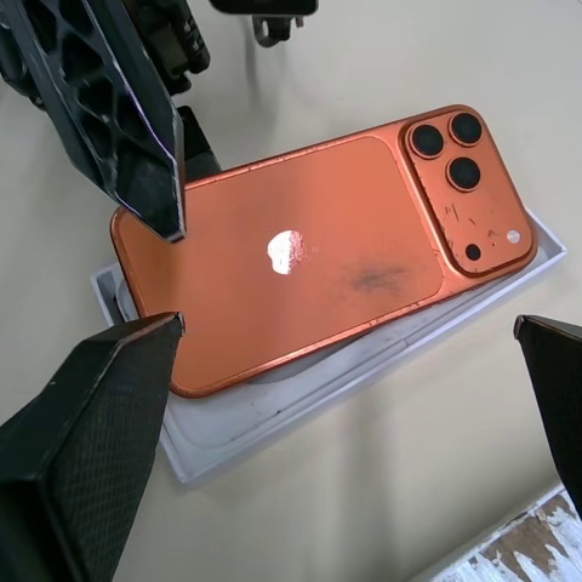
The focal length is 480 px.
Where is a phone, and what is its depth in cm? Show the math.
Pixel: (320, 243)
Edge pixels: (288, 152), (361, 332)
Span in pixels = √((361 - 288)² + (332 - 152)²) = 194 px
Real span ≈ 7.6 cm
Depth = focal length × real span / span in pixels = 480 × 7.6 / 194 = 18.8 cm
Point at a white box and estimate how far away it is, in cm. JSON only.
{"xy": [210, 433], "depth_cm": 18.0}
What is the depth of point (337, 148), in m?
0.195
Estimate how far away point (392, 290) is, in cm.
18.3
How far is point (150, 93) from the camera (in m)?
0.101
